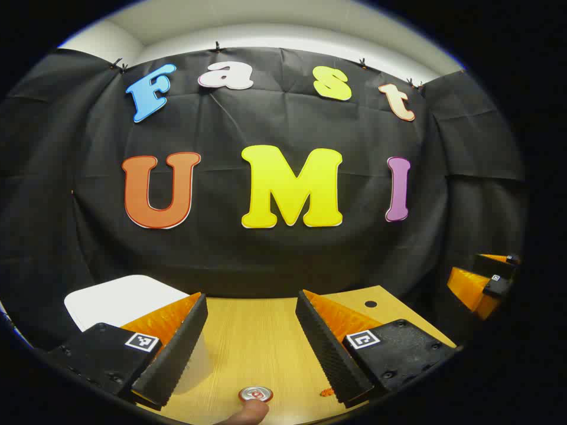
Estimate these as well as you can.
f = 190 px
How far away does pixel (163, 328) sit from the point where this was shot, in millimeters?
68 millimeters
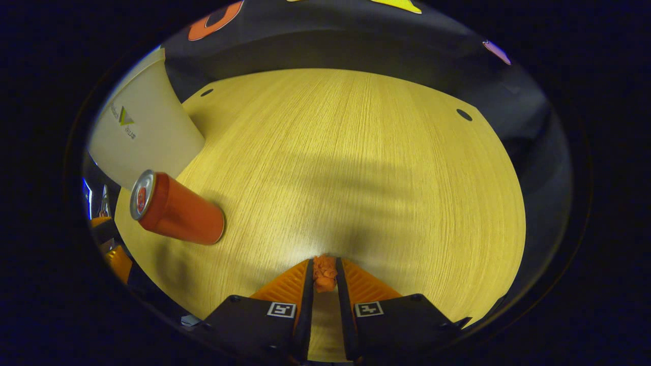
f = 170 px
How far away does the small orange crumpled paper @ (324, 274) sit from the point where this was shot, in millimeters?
118 millimeters
